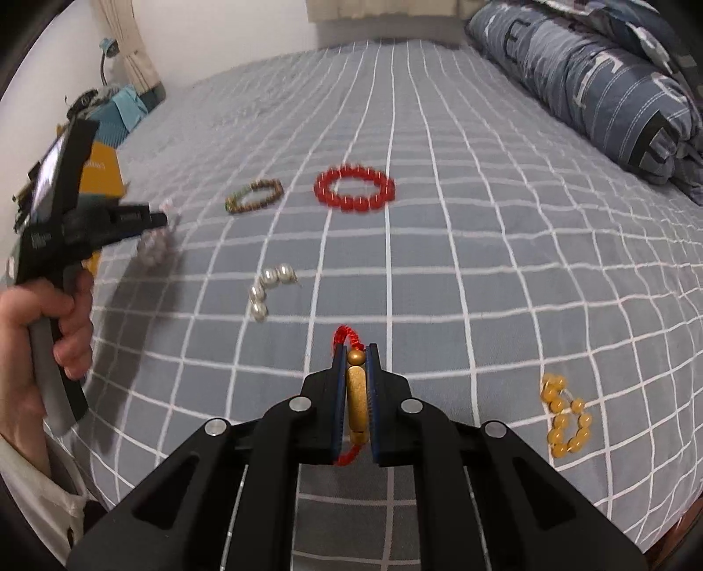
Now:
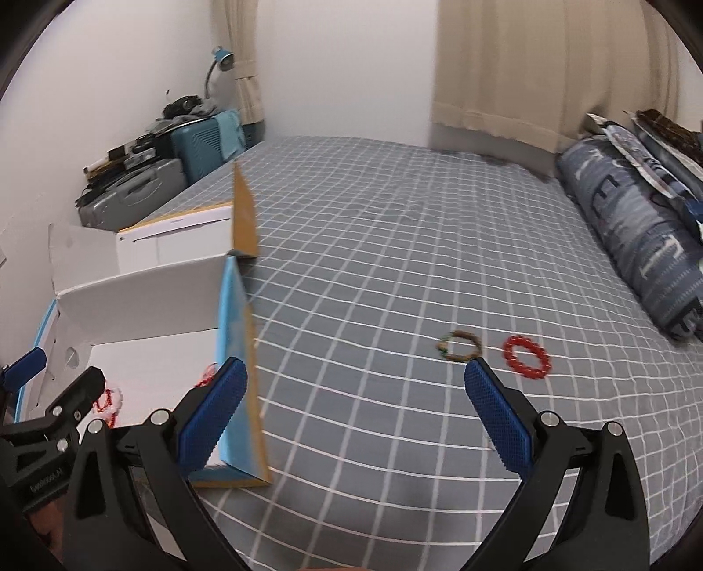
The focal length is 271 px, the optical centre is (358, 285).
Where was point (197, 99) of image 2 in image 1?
[93, 92]
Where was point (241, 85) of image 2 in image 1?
[130, 62]
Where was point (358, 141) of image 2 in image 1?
[246, 66]
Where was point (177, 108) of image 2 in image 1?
[77, 107]
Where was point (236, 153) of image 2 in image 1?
[140, 121]
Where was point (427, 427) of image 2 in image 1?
[184, 296]
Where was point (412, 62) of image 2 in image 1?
out of view
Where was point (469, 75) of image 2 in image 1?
out of view
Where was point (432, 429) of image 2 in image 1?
[188, 298]
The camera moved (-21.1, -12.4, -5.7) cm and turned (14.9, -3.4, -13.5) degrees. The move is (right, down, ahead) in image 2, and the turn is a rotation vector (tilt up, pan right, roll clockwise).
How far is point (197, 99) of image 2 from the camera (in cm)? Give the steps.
Same point in image 1: (93, 92)
Lens distortion: too large to triangulate
Estimated depth ≈ 83.6 cm
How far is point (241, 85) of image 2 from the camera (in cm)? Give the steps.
Same point in image 1: (130, 62)
Lens distortion: too large to triangulate
Estimated depth ≈ 91.4 cm
